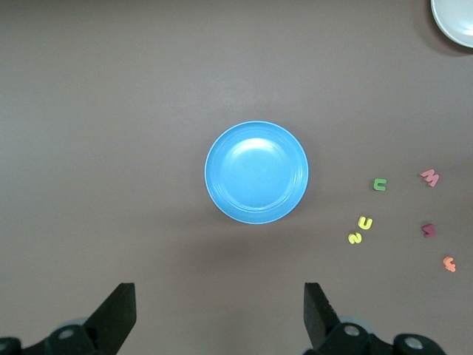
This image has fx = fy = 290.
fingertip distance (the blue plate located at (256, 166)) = 410 mm
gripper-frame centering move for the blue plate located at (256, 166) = right 45 mm and up 54 mm
